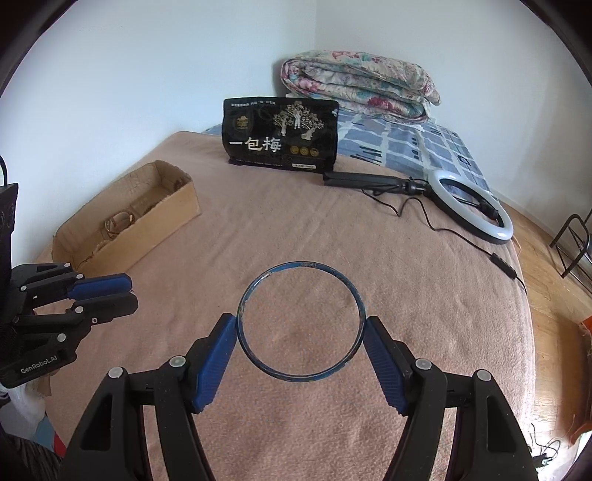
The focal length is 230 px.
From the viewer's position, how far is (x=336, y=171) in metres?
0.396

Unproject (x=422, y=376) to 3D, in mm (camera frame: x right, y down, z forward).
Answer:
(45, 43, 65)

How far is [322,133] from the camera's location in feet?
1.230

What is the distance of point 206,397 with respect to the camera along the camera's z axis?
0.225 feet

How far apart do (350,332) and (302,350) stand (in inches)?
2.13

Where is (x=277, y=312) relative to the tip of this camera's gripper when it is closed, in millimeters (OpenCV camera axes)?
(-23, 24, 113)

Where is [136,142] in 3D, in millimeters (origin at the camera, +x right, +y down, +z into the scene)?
(-456, -324, 462)

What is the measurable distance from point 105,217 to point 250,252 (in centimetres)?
31.4

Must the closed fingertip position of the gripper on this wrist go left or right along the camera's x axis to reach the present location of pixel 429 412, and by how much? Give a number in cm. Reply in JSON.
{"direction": "right", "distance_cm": 3.8}

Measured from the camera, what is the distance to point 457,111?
94.3 centimetres

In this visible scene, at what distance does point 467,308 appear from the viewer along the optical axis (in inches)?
9.72

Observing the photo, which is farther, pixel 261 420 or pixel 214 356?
pixel 261 420

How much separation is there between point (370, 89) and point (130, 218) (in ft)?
3.440

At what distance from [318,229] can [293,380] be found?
0.250m

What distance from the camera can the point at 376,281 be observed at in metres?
0.272

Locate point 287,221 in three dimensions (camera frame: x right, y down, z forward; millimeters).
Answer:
(-16, -53, 338)

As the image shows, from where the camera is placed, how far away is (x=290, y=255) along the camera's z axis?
295 mm

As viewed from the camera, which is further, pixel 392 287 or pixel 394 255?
pixel 394 255

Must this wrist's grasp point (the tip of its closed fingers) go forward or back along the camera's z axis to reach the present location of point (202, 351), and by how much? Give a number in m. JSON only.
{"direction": "back", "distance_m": 0.047}

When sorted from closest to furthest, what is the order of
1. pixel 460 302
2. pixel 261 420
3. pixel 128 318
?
pixel 261 420, pixel 128 318, pixel 460 302

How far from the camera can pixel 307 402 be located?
7.12 inches

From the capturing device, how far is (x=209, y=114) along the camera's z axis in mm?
669

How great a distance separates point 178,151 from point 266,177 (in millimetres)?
309

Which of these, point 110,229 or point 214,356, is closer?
point 214,356

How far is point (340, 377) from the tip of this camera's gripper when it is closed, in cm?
11.3

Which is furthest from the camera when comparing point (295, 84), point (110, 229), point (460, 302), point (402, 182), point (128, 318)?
point (295, 84)

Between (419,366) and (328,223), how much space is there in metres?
0.283
